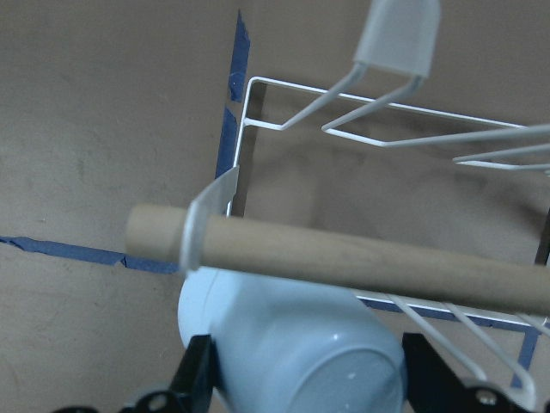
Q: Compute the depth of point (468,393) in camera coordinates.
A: 11 cm.
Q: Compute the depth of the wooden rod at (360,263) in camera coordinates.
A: 10 cm.
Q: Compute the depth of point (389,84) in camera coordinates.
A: 26 cm.
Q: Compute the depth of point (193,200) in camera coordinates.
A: 27 cm.
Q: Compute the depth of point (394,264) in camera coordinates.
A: 10 cm.
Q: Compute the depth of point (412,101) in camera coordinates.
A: 26 cm.
